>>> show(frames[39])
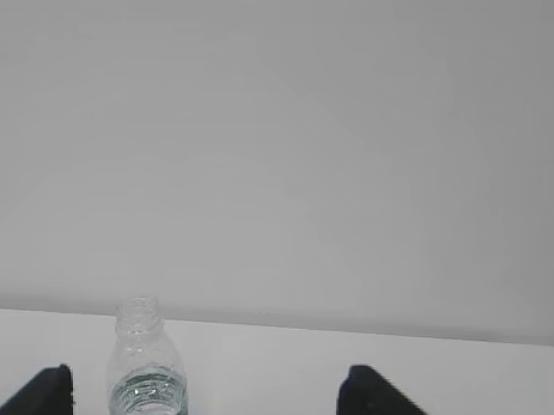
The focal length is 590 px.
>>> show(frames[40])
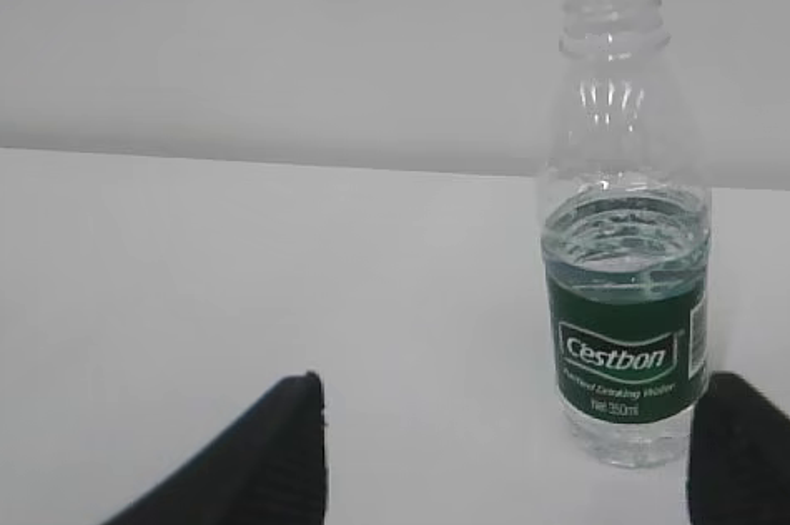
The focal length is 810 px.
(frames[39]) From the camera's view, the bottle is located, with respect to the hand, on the left.
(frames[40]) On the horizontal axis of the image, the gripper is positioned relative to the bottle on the left.
